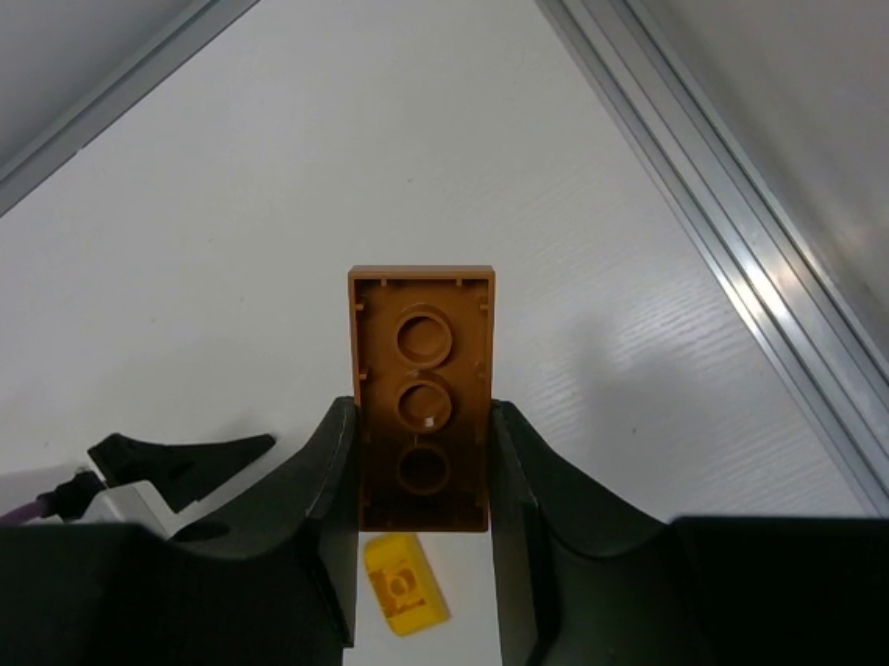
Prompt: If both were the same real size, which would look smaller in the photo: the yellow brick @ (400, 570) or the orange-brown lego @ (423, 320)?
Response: the yellow brick

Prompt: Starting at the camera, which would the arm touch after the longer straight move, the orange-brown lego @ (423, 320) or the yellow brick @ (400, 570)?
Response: the yellow brick

